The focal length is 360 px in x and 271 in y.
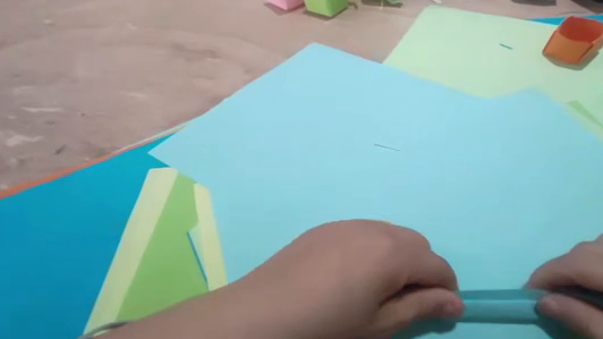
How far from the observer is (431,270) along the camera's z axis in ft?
0.599

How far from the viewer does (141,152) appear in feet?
1.147

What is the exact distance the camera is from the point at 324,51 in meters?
0.357

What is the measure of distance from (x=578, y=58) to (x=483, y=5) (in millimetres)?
154

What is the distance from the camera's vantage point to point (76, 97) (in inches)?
16.19

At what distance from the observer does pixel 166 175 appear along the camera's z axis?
0.328 m

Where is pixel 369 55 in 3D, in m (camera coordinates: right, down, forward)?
(0.065, -0.152, 0.341)

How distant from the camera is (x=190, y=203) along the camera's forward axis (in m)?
0.307

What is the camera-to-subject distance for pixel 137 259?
0.299 m

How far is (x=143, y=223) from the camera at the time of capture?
0.312 metres

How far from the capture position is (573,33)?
0.254 metres

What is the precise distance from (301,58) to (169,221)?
0.219 m

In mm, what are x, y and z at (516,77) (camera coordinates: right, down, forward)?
(195, -109, 284)

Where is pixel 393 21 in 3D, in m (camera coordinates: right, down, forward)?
(0.098, -0.219, 0.363)
